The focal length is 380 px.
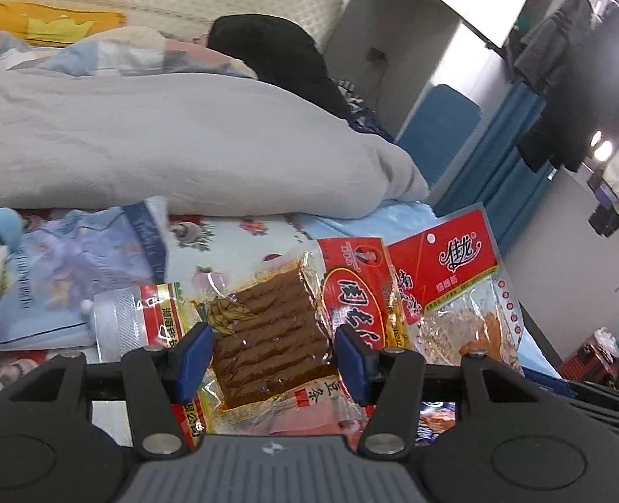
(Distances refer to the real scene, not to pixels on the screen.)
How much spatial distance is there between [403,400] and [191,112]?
0.755 m

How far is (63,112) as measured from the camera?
0.537 m

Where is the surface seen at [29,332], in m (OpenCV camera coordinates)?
(-0.286, 0.087, 0.304)

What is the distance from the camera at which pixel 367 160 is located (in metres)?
0.891

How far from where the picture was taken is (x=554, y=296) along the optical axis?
2.028 meters

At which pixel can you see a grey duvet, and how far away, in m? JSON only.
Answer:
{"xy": [124, 144], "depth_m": 0.539}

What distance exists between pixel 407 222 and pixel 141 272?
766 millimetres

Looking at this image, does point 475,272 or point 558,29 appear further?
point 558,29

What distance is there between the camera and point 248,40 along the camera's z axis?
3.463ft

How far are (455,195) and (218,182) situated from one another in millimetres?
2234

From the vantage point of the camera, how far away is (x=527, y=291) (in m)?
2.196

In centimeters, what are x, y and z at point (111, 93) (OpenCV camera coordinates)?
(-41.0, -33.4, 66.3)

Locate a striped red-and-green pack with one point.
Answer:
[155, 316]

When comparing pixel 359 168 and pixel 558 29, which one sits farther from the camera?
pixel 558 29

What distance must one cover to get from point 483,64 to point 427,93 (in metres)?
0.467

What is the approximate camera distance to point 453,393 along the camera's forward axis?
93mm

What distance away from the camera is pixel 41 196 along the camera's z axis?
16.67 inches

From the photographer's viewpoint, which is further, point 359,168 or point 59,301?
point 359,168

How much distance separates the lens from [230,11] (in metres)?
1.537
